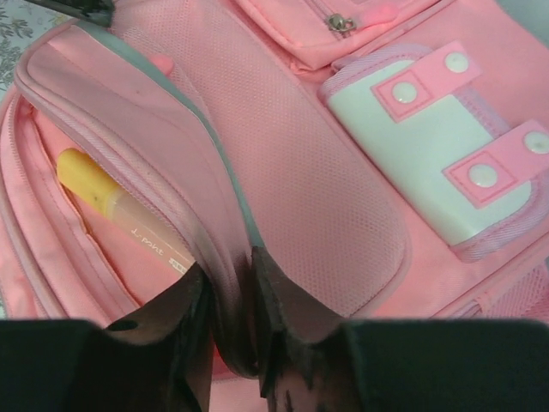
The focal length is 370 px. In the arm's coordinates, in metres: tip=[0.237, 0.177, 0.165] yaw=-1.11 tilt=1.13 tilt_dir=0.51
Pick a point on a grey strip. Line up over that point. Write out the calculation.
Grey strip: at (100, 34)
Spot straight below the gripper: (234, 255)
Gap right in the picture ≈ -0.070 m
Gap up in the picture ≈ 0.116 m
Picture right, in the arm's axes = (cos(yaw), sin(yaw)) = (cos(-1.11), sin(-1.11)) = (0.445, -0.896)
Picture up, in the arm's axes = (-sin(yaw), cos(yaw)) = (0.896, 0.445)
Move = gap right × picture right + gap up × picture up = -0.070 × (0.445, -0.896) + 0.116 × (0.896, 0.445) = (0.073, 0.114) m
New position = tip + move = (0.237, 0.177) + (0.073, 0.114) = (0.310, 0.291) m
Length of the move = √(0.073² + 0.114²) = 0.135 m
Lined up before moving (within 0.02 m)? 0.135 ≥ 0.02, so no
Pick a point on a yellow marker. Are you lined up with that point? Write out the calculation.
Yellow marker: at (82, 176)
Spot straight below the gripper: (234, 255)
Gap right in the picture ≈ -0.080 m
Gap up in the picture ≈ 0.044 m
Picture right, in the arm's axes = (cos(yaw), sin(yaw)) = (cos(-1.11), sin(-1.11)) = (0.445, -0.896)
Picture up, in the arm's axes = (-sin(yaw), cos(yaw)) = (0.896, 0.445)
Move = gap right × picture right + gap up × picture up = -0.080 × (0.445, -0.896) + 0.044 × (0.896, 0.445) = (0.004, 0.091) m
New position = tip + move = (0.237, 0.177) + (0.004, 0.091) = (0.241, 0.268) m
Length of the move = √(0.004² + 0.091²) = 0.091 m
Lined up (within 0.02 m)? 0.091 ≥ 0.02, so no
